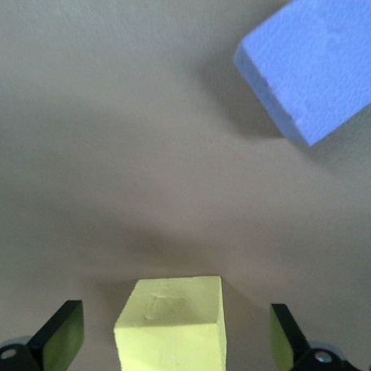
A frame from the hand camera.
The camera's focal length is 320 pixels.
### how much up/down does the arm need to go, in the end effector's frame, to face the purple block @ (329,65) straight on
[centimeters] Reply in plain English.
It's 12.3 centimetres up.

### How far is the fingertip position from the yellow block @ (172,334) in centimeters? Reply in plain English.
The gap is 1.1 centimetres.

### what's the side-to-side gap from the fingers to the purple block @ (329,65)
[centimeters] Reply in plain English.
Best guess: 6.8 centimetres right.

